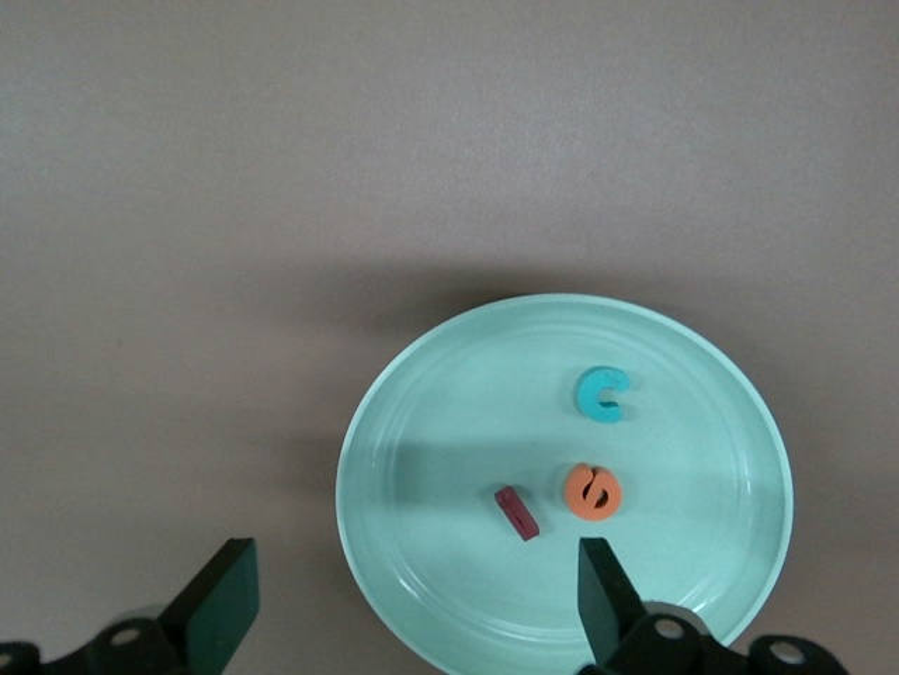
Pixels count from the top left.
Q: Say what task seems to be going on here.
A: The gripper seems to be picking up small letter-shaped pieces or placing them on a plate.
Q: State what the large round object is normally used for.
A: It is normally used for holding or serving food.
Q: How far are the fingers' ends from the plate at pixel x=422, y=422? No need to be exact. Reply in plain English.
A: Straight-line range from the fingertips to the plate at pixel x=422, y=422: 9 cm.
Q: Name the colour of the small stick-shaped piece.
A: The small stick-shaped piece is dark red.
